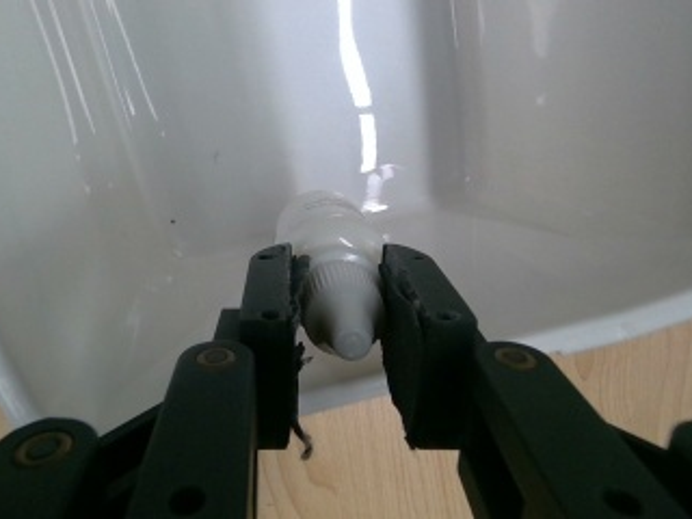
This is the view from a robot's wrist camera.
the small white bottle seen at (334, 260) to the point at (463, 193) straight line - 143 mm.
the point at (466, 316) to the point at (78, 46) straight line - 194 mm.
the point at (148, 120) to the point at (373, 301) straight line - 155 mm.
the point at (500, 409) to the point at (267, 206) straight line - 171 mm.
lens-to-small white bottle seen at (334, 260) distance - 105 mm.
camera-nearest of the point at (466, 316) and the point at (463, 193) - The point at (466, 316).
